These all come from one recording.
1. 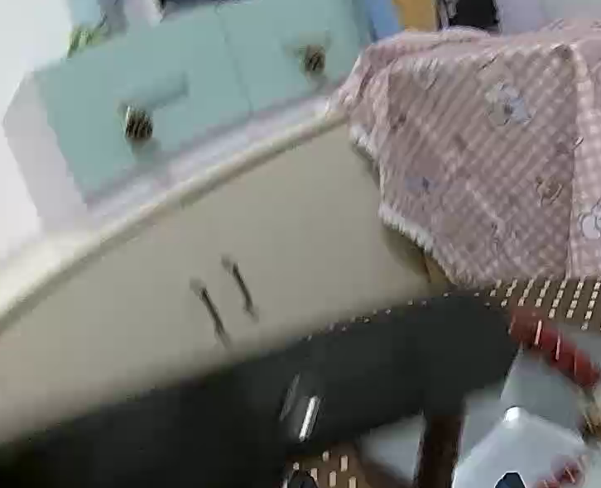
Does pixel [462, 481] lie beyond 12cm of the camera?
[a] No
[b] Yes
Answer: [b]
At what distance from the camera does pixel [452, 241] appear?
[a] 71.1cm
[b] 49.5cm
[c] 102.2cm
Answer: [c]
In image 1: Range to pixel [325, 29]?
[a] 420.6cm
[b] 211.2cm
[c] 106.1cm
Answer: [c]
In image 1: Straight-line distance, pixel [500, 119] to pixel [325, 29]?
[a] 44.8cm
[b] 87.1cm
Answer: [a]
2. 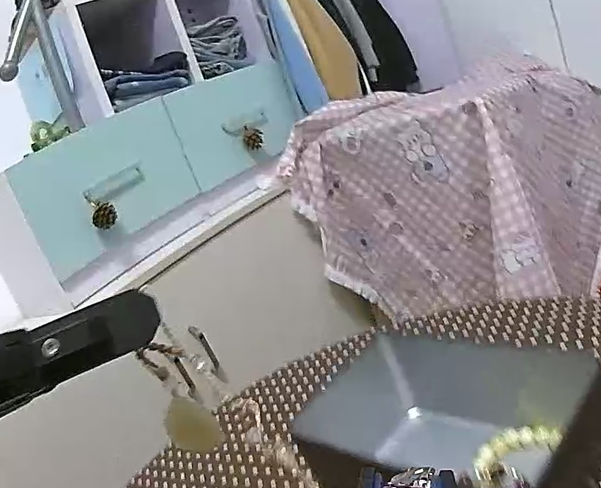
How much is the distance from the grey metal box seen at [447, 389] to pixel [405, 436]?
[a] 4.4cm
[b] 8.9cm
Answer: [a]
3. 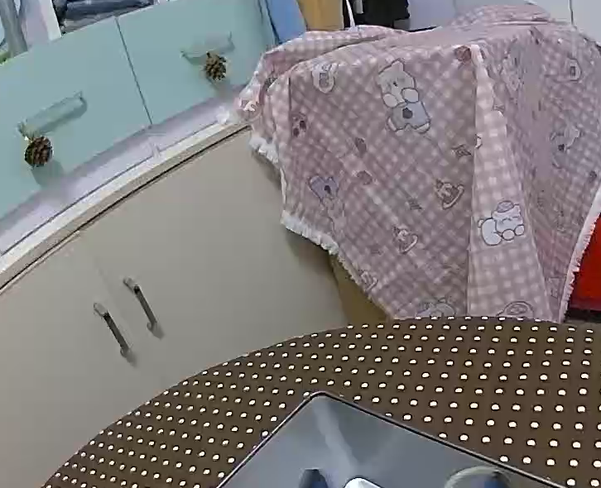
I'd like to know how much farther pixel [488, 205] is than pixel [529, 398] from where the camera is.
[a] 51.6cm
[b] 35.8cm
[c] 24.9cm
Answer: [a]
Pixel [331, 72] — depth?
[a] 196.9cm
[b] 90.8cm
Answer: [b]
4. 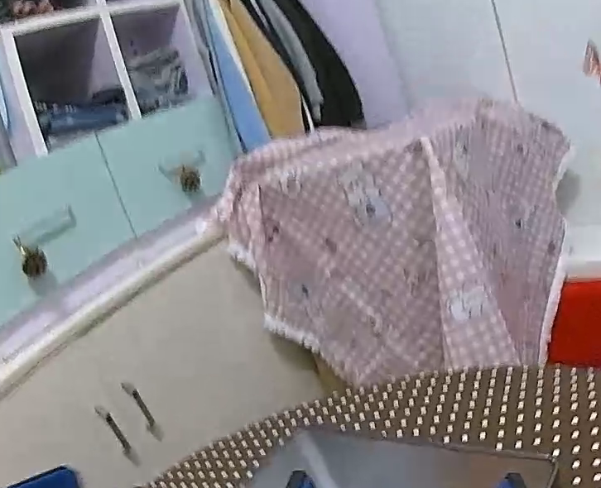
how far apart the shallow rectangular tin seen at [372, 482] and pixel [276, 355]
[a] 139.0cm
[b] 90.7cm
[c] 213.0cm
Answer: [b]
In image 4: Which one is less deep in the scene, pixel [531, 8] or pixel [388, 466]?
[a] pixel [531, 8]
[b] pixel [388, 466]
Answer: [b]
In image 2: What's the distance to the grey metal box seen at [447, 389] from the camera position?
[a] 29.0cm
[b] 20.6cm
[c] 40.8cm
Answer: [a]
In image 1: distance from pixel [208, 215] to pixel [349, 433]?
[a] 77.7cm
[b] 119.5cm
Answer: [a]
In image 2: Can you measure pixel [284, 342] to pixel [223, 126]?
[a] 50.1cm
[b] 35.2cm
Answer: [a]
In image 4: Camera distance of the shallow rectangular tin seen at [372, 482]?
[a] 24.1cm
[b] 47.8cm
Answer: [a]
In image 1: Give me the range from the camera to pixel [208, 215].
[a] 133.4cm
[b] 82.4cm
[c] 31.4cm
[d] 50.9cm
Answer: [b]
